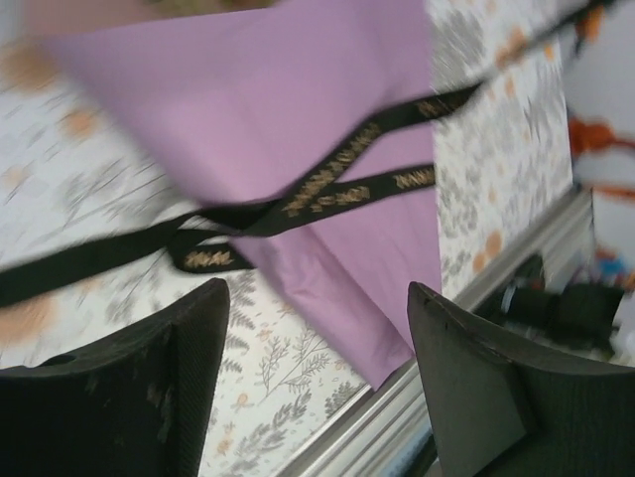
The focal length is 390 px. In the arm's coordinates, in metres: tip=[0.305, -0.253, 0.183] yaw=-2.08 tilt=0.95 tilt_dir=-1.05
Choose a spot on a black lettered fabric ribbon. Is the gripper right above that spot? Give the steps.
Black lettered fabric ribbon: pixel (316, 198)
Going straight down, the gripper lands at: (184, 246)
Gap right in the picture ≈ 0.086 m
Gap up in the picture ≈ 0.035 m
Picture right, in the arm's axes = (cos(yaw), sin(yaw)) = (cos(-2.08), sin(-2.08)) = (-0.487, -0.873)
Picture up, in the arm's axes = (-sin(yaw), cos(yaw)) = (0.873, -0.487)
Move = gap right × picture right + gap up × picture up = 0.086 × (-0.487, -0.873) + 0.035 × (0.873, -0.487) = (-0.011, -0.092) m
New position = tip + move = (0.305, -0.253) + (-0.011, -0.092) = (0.294, -0.345) m
Distance to move = √((-0.011)² + (-0.092)²) = 0.093 m
Lined up (within 0.02 m)? 0.093 ≥ 0.02, so no
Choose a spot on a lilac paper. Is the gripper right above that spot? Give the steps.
Lilac paper: pixel (236, 99)
Going straight down, the gripper lands at: (184, 246)
Gap right in the picture ≈ 0.018 m
Gap up in the picture ≈ 0.096 m
Picture right, in the arm's axes = (cos(yaw), sin(yaw)) = (cos(-2.08), sin(-2.08)) = (-0.487, -0.873)
Picture up, in the arm's axes = (-sin(yaw), cos(yaw)) = (0.873, -0.487)
Move = gap right × picture right + gap up × picture up = 0.018 × (-0.487, -0.873) + 0.096 × (0.873, -0.487) = (0.075, -0.062) m
New position = tip + move = (0.305, -0.253) + (0.075, -0.062) = (0.380, -0.315) m
Distance to move = √(0.075² + (-0.062)²) = 0.097 m
Lined up (within 0.02 m)? 0.097 ≥ 0.02, so no
